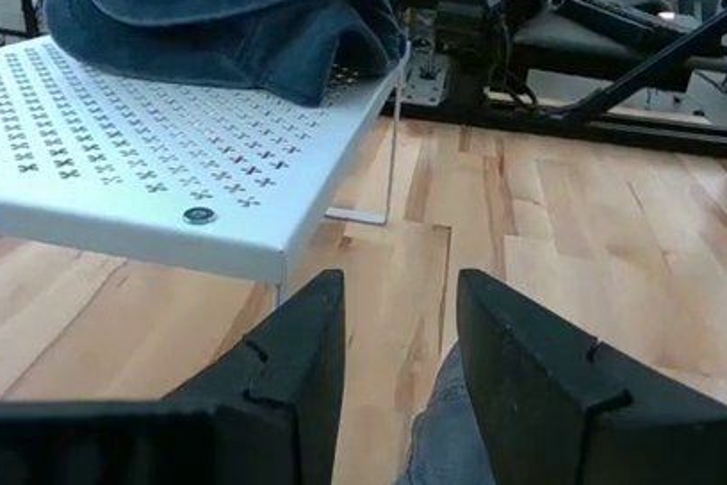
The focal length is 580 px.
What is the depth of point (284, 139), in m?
0.227
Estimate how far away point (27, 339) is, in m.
0.317
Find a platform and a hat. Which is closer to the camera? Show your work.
Platform: pixel (11, 143), depth ≈ 20.8 cm
Hat: pixel (271, 49), depth ≈ 30.4 cm
Depths: 20.8 < 30.4
Closer: platform
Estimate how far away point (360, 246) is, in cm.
40.7
